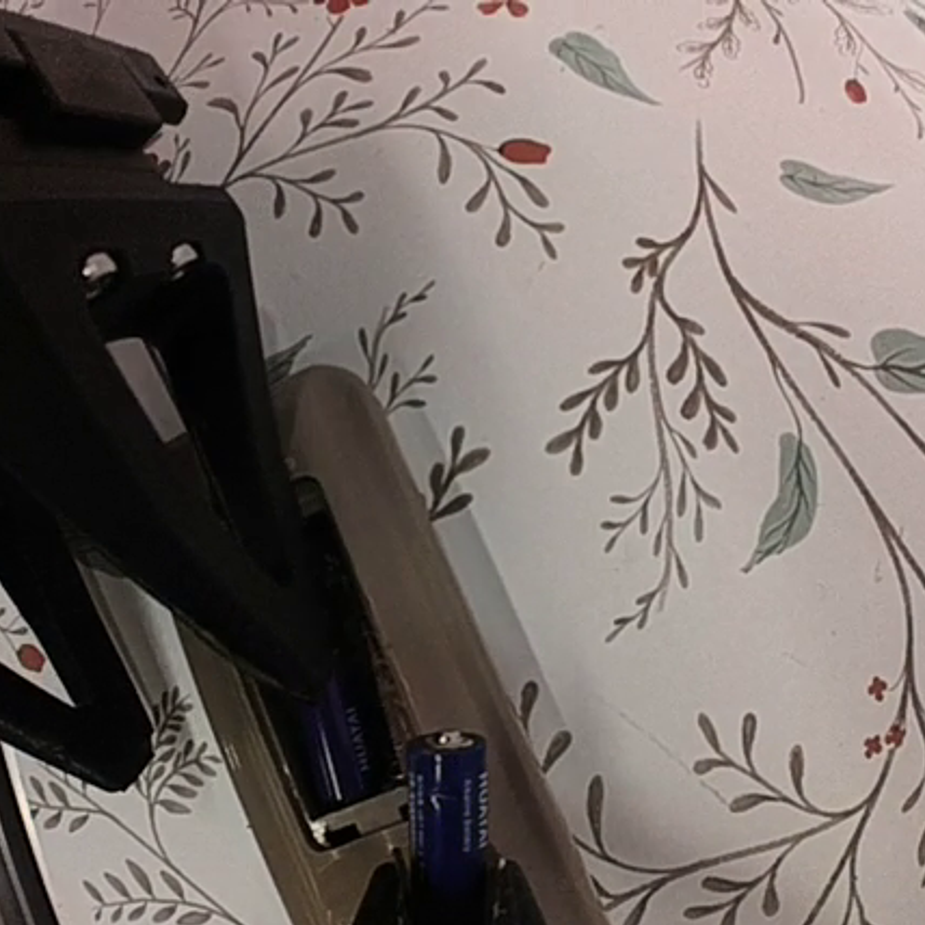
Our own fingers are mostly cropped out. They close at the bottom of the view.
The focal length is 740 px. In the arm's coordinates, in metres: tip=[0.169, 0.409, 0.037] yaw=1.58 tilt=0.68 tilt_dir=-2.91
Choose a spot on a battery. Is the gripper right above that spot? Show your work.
Battery: pixel (448, 822)
Going straight down, the gripper lands at: (449, 889)
Gap right in the image: about 0.002 m
Gap up in the image: about 0.012 m
Image right, in the arm's axes = (cos(yaw), sin(yaw)) = (cos(1.58), sin(1.58)) = (-0.009, 1.000)
Image up, in the arm's axes = (-sin(yaw), cos(yaw)) = (-1.000, -0.009)
Move = gap right * image right + gap up * image up = 0.002 * (-0.009, 1.000) + 0.012 * (-1.000, -0.009) = (-0.012, 0.002) m
Target = tip + move = (0.169, 0.409) + (-0.012, 0.002) = (0.157, 0.411) m
Distance to move = sqrt((-0.012)^2 + 0.002^2) = 0.012 m
Lined up (within 0.02 m)? 0.012 < 0.02, so yes
